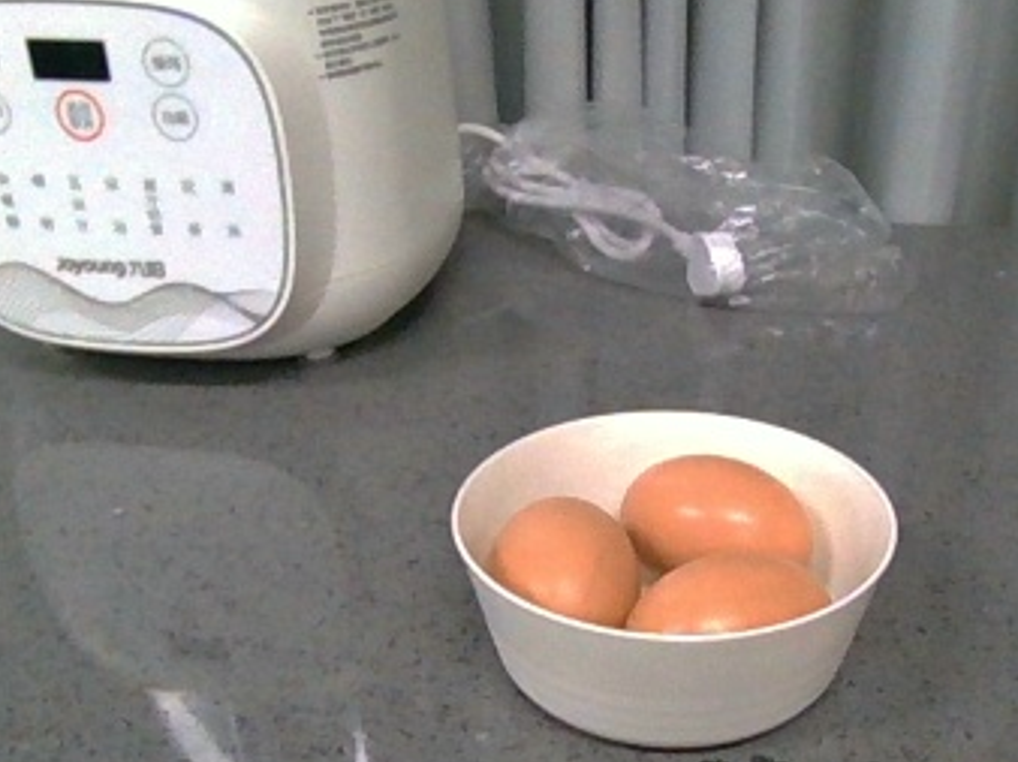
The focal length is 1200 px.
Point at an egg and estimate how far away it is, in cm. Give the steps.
Location: (712, 594)
Edges: (633, 605), (818, 579)
Size in pixels = √((818 - 633)² + (605 - 579)²) = 187 px
Actual size ≈ 4.9 cm
Distance = focal length · actual size / size in pixels = 1200 · 4.9 / 187 = 31.4 cm
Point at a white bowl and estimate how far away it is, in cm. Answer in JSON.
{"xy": [646, 691], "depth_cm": 28.9}
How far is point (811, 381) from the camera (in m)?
0.52
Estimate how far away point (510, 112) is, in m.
0.71
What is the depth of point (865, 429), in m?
0.48
